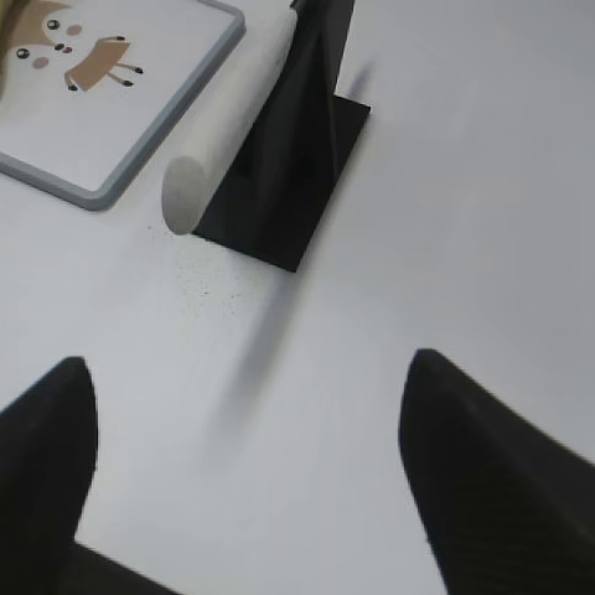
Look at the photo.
Is the black stand located at (269, 203) less than 0.6 metres from where the fingers end?
Yes.

Are my finger tips less than 0.22 metres off from the board located at (103, 73)?
No.

